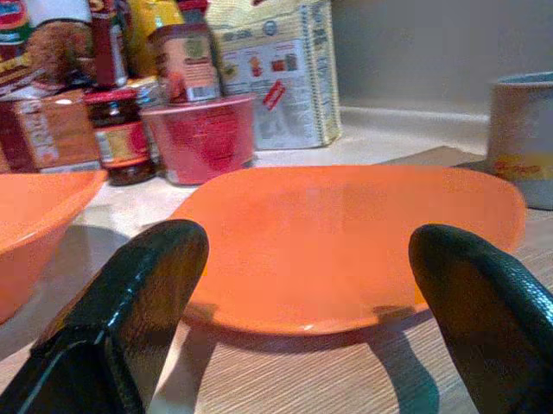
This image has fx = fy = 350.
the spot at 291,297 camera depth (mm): 151
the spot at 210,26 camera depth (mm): 453
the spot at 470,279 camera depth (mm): 74
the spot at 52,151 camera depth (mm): 415
